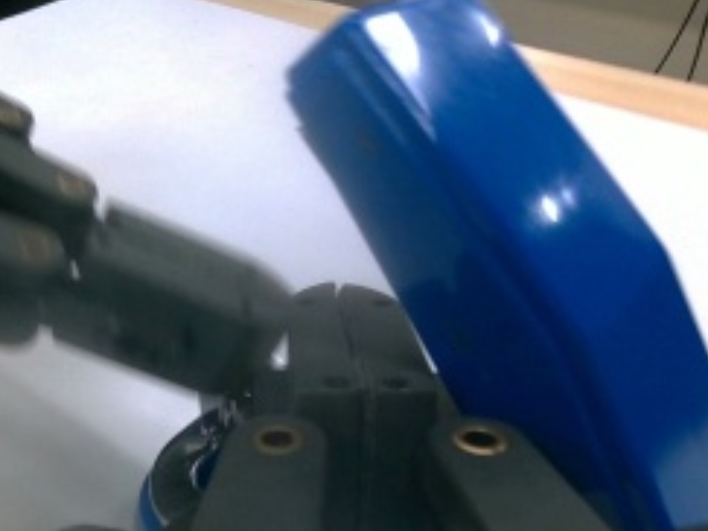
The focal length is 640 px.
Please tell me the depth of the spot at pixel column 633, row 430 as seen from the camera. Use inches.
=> It's roughly 2.6 inches from the lens.
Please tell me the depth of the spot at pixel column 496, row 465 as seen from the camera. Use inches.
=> It's roughly 2.5 inches from the lens.
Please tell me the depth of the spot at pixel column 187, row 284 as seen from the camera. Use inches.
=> It's roughly 4.2 inches from the lens.
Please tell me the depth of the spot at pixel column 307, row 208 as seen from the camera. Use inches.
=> It's roughly 9.1 inches from the lens.
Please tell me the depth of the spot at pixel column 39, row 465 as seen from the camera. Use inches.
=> It's roughly 5.7 inches from the lens.
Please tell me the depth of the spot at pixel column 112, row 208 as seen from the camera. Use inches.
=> It's roughly 4.4 inches from the lens.
